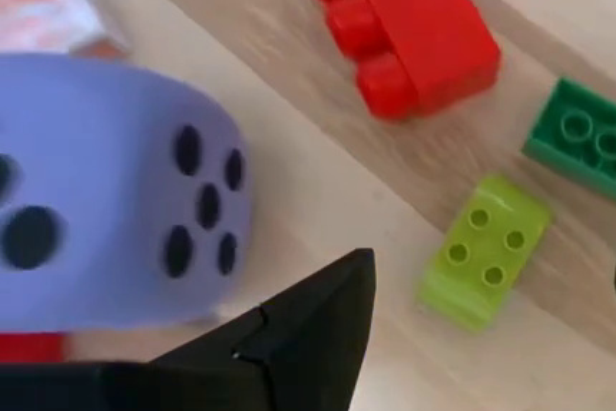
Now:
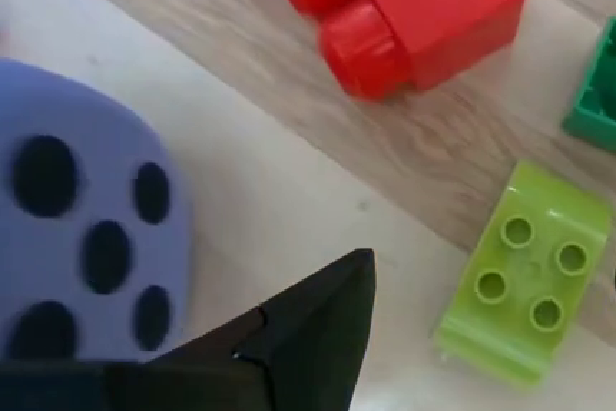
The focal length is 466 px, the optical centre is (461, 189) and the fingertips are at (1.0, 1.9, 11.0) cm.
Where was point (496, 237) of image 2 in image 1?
[464, 221]
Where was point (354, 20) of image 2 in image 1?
[381, 64]
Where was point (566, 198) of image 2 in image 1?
[516, 199]
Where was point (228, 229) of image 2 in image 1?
[278, 202]
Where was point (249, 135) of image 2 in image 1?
[299, 136]
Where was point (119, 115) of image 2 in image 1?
[223, 115]
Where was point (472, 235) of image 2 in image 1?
[448, 220]
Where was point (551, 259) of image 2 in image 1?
[500, 239]
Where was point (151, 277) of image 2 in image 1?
[229, 226]
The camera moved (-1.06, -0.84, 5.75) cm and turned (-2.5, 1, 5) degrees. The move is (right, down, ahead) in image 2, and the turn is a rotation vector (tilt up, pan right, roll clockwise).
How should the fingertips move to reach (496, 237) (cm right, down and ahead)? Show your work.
Match in image 1: (464, 221)
Lens distortion: small
Without the rotation = (464, 221) rotated by (2.5, -1, -5) degrees = (458, 201)
Shift in x = 458 − 496 = -38 px
Pixels from centre = 458 − 461 = -3 px
Depth = (focal length × move right − pixels from centre × move ahead) ÷ shift = (466 × (-1.06) − (-3) × 5.75) ÷ (-38) = (-493.96 − (-17.25)) ÷ (-38) = -476.71 ÷ (-38) = 12.5 cm
Right of the camera = (x − centre x) × depth ÷ focal length = (496 − 461) × 12.5 ÷ 466 = 0.9 cm
Down from the camera = (y − centre y) × depth ÷ focal length = (237 − 189) × 12.5 ÷ 466 = 1.3 cm
Offset = (right, down, depth) − fingertips = (0.9, 1.3, 12.5) − (1.0, 1.9, 11.0) = (-0.1, -0.6, 1.5) cm
Between the fingers? no
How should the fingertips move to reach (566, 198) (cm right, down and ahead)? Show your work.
Match in image 1: (516, 199)
Lens distortion: small
Without the rotation = (516, 199) rotated by (2.5, -1, -5) degrees = (508, 174)
Shift in x = 508 − 566 = -58 px
Pixels from centre = 508 − 461 = 47 px
Depth = (focal length × move right − pixels from centre × move ahead) ÷ shift = (466 × (-1.06) − 47 × 5.75) ÷ (-58) = (-493.96 − 270.25) ÷ (-58) = -764.21 ÷ (-58) = 13.2 cm
Right of the camera = (x − centre x) × depth ÷ focal length = (566 − 461) × 13.2 ÷ 466 = 3.0 cm
Down from the camera = (y − centre y) × depth ÷ focal length = (198 − 189) × 13.2 ÷ 466 = 0.3 cm
Offset = (right, down, depth) − fingertips = (3.0, 0.3, 13.2) − (1.0, 1.9, 11.0) = (2.0, -1.6, 2.2) cm
Between the fingers? no
